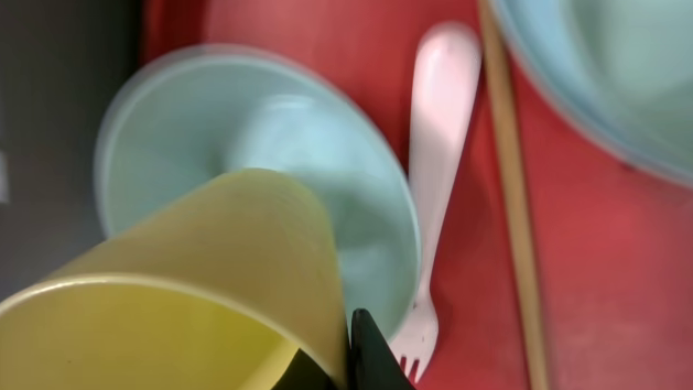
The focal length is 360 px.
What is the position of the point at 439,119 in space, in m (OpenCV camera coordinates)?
(0.034, -0.028, 0.131)

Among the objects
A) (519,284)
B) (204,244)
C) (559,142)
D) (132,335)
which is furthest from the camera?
(519,284)

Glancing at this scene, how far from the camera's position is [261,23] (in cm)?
14.1

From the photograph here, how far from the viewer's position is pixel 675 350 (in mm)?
143

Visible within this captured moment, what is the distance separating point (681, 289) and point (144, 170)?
0.689ft

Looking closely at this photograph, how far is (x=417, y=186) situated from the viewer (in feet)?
0.480

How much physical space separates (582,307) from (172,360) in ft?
0.510

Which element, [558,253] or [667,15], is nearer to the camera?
[667,15]

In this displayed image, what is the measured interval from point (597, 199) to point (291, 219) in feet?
0.366

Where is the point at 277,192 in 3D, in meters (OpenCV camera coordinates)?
(-0.025, -0.001, 0.130)

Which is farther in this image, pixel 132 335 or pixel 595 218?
pixel 595 218

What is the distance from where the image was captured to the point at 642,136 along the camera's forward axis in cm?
11.6

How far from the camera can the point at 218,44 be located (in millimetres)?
149

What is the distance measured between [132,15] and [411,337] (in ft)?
0.626

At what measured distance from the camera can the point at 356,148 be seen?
142 mm

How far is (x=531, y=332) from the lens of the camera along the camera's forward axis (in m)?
0.155

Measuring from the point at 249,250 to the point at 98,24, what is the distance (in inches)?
5.01

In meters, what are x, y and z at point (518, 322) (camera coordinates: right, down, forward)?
(0.076, 0.056, 0.157)

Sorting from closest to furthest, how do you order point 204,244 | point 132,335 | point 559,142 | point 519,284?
1. point 204,244
2. point 132,335
3. point 559,142
4. point 519,284

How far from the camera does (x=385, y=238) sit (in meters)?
0.149

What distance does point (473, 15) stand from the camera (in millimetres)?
121

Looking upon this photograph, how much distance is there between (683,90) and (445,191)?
0.079 metres

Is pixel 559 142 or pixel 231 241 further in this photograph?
pixel 559 142
